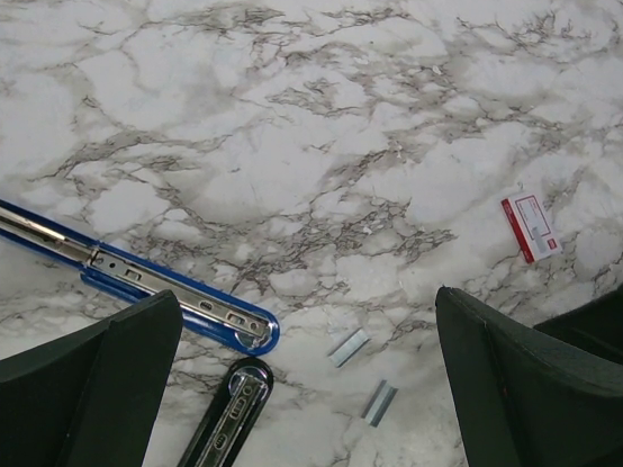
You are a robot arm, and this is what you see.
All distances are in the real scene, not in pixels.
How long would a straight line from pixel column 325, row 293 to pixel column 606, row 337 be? 20.7cm
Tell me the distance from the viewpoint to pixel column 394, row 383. 36.4cm
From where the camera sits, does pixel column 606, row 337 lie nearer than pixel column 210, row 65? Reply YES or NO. YES
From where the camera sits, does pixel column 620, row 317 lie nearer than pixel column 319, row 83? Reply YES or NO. YES
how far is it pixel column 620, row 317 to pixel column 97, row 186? 39.1cm
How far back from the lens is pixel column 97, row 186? 35.2cm
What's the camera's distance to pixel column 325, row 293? 37.2cm
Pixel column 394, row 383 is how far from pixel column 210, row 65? 32.3cm
